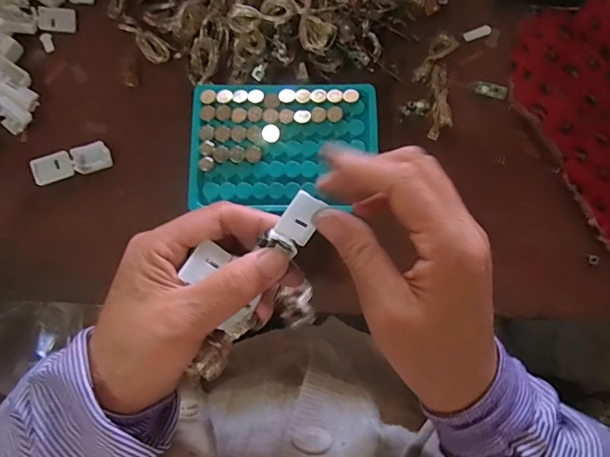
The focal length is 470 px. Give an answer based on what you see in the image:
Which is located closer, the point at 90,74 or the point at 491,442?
the point at 491,442

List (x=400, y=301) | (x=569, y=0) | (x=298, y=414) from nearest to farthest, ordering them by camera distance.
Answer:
(x=400, y=301) < (x=298, y=414) < (x=569, y=0)

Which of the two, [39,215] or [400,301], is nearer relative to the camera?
[400,301]

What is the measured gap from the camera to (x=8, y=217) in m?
0.36

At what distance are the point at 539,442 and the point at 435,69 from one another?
10.76 inches

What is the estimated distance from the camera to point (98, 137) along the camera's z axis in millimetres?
370

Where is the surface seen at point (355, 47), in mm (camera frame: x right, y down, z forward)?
(39, -140, 360)

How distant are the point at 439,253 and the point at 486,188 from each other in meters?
0.17

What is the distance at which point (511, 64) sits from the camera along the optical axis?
0.37 m

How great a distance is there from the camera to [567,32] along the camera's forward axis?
1.225ft

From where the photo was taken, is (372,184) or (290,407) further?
(290,407)

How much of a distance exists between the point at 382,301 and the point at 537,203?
7.70 inches

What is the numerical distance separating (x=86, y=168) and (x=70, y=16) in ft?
0.45

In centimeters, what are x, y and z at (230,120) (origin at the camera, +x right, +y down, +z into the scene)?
(-5.4, -7.8, 34.1)

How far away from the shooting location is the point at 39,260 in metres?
0.38

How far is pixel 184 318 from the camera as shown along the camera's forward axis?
23.7cm

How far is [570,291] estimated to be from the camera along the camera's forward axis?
34.6cm

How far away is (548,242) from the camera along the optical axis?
0.34m

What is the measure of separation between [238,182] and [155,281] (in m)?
0.12

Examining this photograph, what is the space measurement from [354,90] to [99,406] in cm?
25.6

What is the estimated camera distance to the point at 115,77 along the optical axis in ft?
1.23

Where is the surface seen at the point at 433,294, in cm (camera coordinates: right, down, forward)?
(5.9, 3.0, 21.6)

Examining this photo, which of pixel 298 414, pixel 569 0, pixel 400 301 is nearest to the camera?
pixel 400 301
